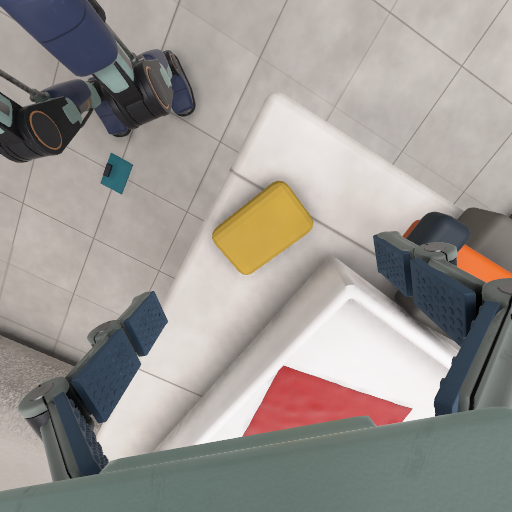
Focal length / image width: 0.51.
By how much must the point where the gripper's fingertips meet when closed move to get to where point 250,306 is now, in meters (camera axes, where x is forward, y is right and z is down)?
(0.171, -0.012, 0.048)

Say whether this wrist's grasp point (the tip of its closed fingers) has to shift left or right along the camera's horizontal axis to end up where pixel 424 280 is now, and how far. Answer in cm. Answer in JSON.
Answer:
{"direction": "right", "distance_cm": 6.5}

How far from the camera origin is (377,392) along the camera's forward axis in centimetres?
36.7

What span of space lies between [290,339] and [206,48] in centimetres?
102.0

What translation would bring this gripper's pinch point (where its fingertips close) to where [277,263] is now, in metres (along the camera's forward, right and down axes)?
(0.150, 0.021, -0.007)

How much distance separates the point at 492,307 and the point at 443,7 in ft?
4.01

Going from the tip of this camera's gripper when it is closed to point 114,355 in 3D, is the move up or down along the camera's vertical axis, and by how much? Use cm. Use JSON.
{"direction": "down", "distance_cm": 3.1}

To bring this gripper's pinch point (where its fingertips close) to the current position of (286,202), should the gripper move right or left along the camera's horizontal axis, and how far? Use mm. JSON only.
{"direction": "right", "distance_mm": 26}

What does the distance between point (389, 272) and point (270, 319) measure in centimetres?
21.9

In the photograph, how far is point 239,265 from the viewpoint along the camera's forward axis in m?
0.29

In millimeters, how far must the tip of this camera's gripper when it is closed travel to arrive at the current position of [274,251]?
119

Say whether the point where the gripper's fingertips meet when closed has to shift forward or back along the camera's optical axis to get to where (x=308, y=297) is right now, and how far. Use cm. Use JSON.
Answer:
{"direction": "forward", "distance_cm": 12.2}

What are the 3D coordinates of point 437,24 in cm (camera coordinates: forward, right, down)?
(86.3, 58.1, -74.1)

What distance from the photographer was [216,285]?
33.2cm

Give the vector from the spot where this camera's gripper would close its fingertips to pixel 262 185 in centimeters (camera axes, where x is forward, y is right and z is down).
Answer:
(12.0, 0.2, -9.1)

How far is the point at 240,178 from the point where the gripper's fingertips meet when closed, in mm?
155

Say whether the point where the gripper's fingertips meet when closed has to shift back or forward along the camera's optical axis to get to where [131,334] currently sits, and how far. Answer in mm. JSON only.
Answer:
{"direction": "back", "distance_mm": 24}

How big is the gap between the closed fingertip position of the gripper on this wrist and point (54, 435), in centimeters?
11.6

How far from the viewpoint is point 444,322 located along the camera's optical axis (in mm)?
105

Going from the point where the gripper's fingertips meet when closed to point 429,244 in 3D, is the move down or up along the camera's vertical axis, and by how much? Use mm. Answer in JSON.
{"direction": "up", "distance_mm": 21}
